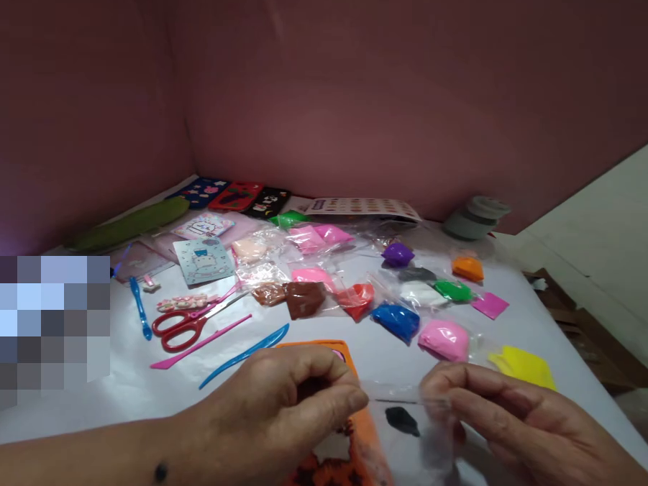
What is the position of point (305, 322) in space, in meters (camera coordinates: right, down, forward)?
(-0.023, 0.122, 0.267)

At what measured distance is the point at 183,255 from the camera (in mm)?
292

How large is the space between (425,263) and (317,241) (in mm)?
189

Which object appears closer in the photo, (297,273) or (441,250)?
(297,273)

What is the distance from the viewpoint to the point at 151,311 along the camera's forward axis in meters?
0.23

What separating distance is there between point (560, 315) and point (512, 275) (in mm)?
1452

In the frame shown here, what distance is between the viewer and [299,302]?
0.28 metres

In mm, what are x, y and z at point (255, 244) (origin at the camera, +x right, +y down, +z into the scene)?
(-107, 2, 344)

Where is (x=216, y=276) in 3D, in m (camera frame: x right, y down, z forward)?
(-0.142, 0.058, 0.288)

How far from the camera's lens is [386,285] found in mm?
329

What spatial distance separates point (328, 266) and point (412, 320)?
5.50 inches

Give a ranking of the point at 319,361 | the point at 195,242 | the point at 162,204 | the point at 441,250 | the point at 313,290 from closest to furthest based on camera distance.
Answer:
the point at 319,361, the point at 313,290, the point at 195,242, the point at 162,204, the point at 441,250

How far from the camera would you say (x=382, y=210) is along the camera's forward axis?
431mm

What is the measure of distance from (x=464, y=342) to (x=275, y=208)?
39.3cm

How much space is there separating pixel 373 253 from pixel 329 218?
11.8 cm

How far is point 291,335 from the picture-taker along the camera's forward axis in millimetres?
250

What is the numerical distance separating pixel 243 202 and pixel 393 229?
12.14 inches

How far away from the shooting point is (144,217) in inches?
12.78

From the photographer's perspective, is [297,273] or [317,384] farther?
[297,273]

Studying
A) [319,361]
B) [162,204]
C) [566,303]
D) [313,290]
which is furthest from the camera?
[566,303]

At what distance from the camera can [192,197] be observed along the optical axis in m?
0.43

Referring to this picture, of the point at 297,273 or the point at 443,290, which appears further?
the point at 443,290

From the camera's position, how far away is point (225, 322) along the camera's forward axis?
0.803 feet
